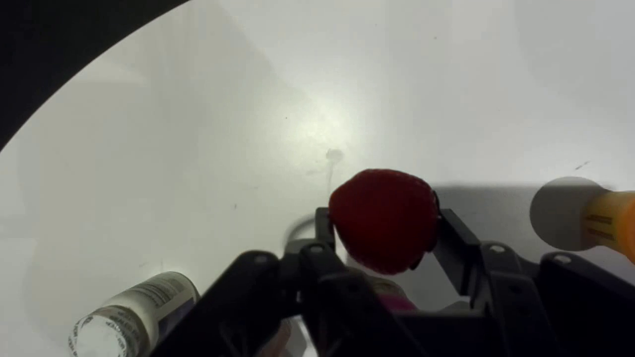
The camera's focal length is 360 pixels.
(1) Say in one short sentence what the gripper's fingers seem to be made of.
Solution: They seem to be made of black plastic.
(2) Can I get the width of the round red toy near [382, 218]? Give it in centimeters.
Solution: 4.4 cm or so.
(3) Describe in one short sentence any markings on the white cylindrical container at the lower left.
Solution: Its side has a label with dark printed text.
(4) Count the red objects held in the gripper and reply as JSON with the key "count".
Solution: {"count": 1}
